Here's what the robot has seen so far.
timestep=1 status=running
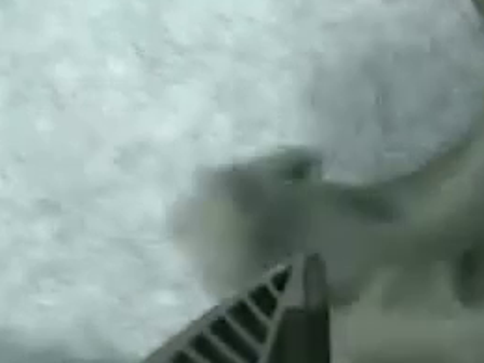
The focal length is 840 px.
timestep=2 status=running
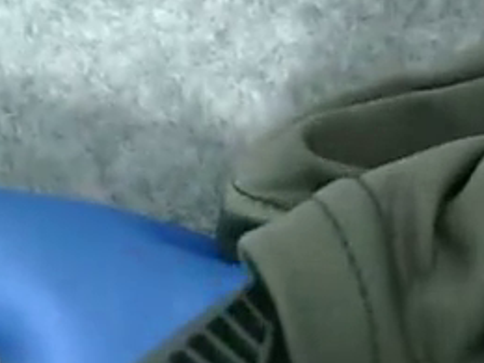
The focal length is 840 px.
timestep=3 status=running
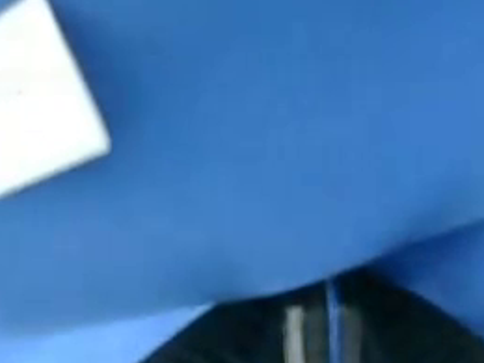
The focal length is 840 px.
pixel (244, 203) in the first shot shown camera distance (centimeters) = 24
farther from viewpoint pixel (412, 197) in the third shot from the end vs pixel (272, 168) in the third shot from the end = pixel (272, 168) in the third shot from the end
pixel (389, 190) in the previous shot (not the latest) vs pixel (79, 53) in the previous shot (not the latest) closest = pixel (389, 190) in the previous shot (not the latest)
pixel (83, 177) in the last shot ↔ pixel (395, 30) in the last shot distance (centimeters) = 4
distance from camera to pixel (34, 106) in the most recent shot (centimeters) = 11
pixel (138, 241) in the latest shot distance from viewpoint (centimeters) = 12
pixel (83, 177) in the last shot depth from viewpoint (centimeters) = 11
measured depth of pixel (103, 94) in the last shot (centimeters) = 11
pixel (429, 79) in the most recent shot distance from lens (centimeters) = 10
